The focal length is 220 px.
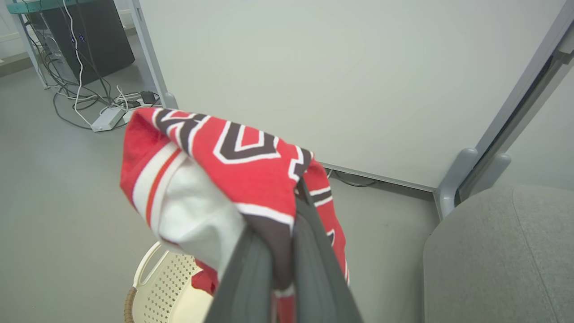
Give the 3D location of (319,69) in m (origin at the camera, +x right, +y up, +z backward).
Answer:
(0.088, 0.231, -0.556)

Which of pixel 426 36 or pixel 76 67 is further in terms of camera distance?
pixel 76 67

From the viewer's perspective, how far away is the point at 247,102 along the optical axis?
69.1cm

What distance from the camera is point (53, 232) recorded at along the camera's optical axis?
623 millimetres

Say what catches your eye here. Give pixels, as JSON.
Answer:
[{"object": "jersey", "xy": [251, 170]}]

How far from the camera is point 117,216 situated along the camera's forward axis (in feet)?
2.197

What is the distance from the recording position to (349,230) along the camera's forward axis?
0.641m

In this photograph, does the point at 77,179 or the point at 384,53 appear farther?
the point at 77,179

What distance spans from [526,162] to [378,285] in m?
0.489

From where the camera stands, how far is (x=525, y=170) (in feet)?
1.742

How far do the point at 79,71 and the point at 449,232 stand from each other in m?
2.038

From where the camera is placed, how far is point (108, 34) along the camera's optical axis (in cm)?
151.2

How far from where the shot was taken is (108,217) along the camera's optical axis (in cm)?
66.5

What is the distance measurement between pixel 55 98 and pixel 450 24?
6.504 ft

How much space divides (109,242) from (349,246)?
67.8 cm

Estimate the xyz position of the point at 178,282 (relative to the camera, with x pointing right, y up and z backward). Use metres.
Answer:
(-0.242, -0.279, -0.490)

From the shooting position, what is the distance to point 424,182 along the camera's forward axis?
66.0 cm

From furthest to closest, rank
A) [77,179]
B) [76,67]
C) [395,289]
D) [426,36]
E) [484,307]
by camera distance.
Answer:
[76,67] > [77,179] > [395,289] > [426,36] > [484,307]
